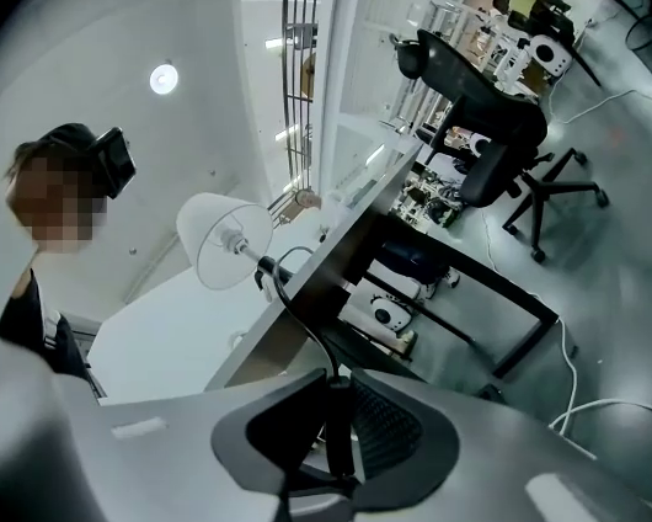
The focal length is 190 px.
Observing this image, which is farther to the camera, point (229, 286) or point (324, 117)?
point (324, 117)

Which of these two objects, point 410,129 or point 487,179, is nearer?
point 487,179

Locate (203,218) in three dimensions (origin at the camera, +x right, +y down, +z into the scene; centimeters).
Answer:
(-24.0, -8.6, 33.3)

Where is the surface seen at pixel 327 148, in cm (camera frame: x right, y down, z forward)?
(0.8, -218.7, 336.9)

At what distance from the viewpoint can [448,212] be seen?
209.7cm

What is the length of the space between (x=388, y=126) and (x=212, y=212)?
3.092 metres

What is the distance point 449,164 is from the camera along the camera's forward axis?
2220 millimetres

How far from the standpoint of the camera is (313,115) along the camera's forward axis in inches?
112.03

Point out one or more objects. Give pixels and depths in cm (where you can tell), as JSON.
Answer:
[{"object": "white table", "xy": [164, 325]}, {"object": "inline switch", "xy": [337, 425]}, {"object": "lamp", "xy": [225, 240], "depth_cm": 40.2}]

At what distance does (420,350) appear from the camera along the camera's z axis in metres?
1.207

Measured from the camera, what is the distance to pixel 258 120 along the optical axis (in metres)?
4.611

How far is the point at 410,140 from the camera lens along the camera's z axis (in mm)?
2403

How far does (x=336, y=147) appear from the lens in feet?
11.101

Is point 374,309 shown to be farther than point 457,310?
Yes

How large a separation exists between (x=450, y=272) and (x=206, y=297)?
2.802 meters

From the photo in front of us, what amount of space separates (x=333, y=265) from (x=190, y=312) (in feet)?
8.765

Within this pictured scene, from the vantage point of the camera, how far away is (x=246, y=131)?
417.3 centimetres

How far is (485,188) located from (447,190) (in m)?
1.956
